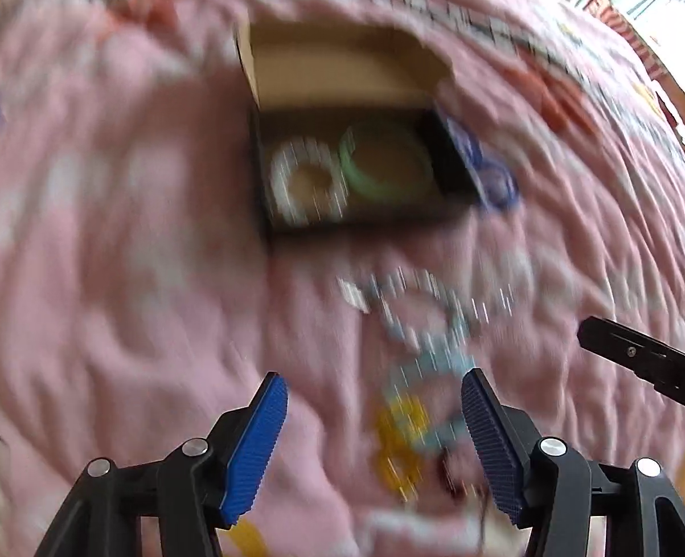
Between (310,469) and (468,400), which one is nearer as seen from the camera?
(468,400)

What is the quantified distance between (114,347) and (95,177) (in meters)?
0.131

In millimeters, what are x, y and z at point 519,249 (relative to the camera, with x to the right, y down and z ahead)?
(145, -25, 263)

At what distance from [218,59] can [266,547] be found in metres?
0.385

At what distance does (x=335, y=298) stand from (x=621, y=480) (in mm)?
186

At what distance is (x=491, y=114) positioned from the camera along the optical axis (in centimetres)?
30.7

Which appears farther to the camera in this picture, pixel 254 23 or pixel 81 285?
pixel 254 23

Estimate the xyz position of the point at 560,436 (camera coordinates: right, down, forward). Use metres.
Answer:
(0.176, 0.128, 0.224)

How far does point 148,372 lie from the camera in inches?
6.82

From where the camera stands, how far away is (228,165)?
232 millimetres

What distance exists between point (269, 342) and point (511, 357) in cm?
17.4

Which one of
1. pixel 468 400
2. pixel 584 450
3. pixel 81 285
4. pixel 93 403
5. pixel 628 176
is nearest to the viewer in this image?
pixel 468 400

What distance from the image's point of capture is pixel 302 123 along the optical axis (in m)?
0.250

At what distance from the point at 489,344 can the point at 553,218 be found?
0.485ft

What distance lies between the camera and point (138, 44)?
0.263 m

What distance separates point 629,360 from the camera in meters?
0.129

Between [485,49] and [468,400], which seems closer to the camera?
[468,400]

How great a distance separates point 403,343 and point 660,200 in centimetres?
48.3

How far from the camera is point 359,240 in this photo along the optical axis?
0.787 feet

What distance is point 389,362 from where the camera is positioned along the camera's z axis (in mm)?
218

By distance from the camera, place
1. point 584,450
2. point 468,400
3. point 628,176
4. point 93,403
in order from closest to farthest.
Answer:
point 468,400
point 93,403
point 584,450
point 628,176

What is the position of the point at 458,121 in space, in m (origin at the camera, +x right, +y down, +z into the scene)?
(0.111, -0.156, 0.308)

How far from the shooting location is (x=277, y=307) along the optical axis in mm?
213
